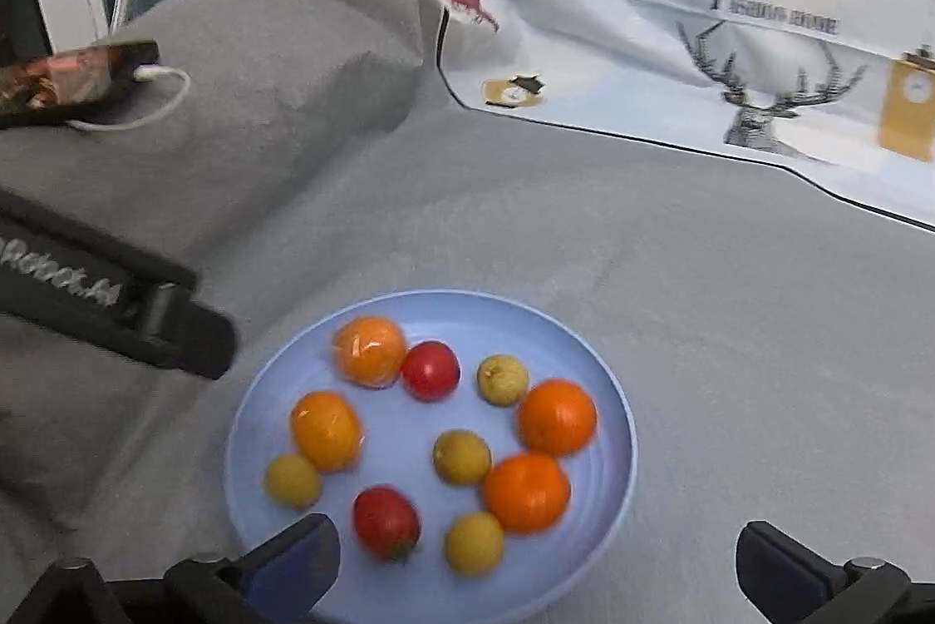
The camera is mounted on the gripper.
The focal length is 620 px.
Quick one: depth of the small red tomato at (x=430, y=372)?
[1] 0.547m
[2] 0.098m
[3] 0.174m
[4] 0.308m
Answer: [4]
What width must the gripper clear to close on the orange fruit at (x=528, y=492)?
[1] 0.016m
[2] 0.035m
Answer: [2]
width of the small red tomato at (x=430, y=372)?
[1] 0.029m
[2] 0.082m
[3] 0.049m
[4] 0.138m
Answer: [1]
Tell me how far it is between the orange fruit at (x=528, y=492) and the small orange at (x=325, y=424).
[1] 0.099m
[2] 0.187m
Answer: [1]
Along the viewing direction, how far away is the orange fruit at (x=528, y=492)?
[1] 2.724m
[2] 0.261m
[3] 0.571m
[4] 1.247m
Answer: [2]
